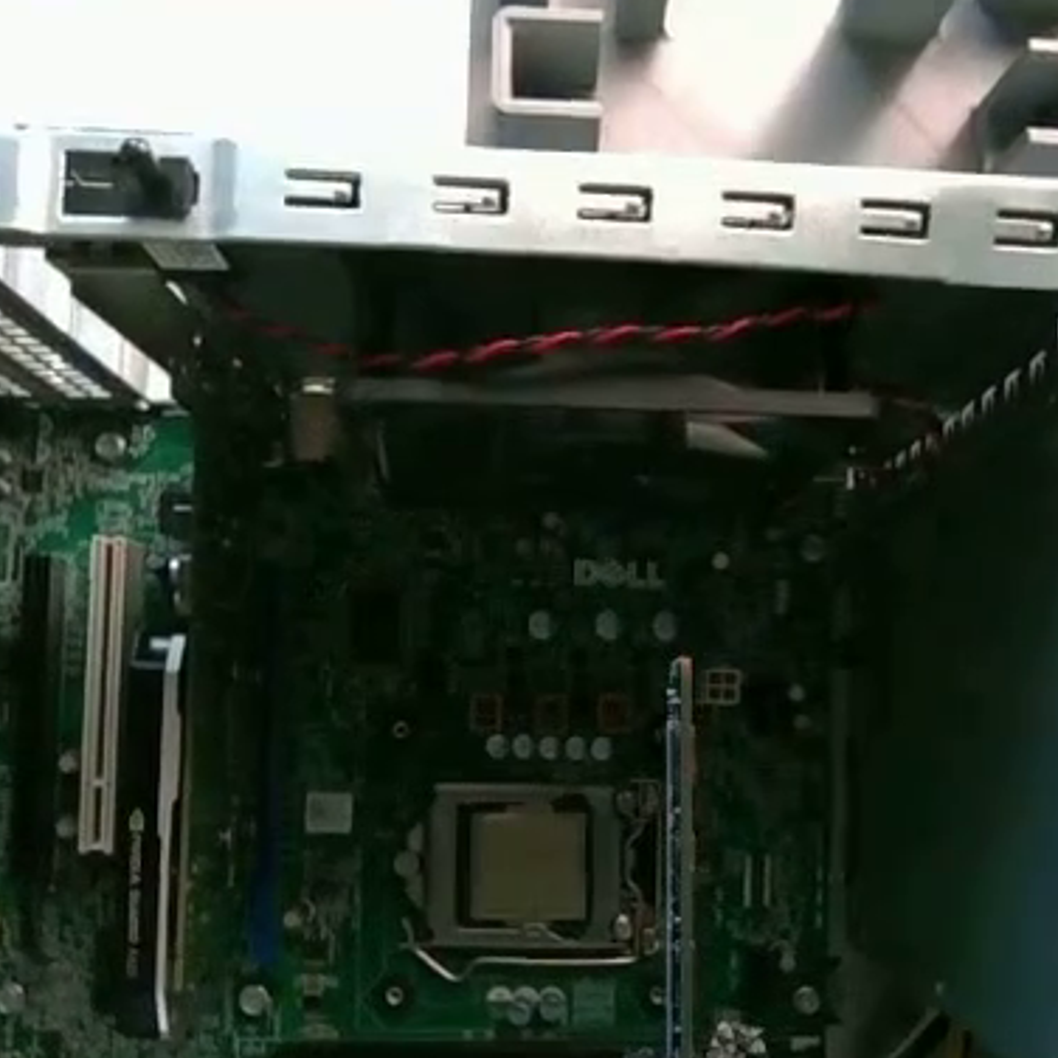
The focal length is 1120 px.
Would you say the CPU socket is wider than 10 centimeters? no
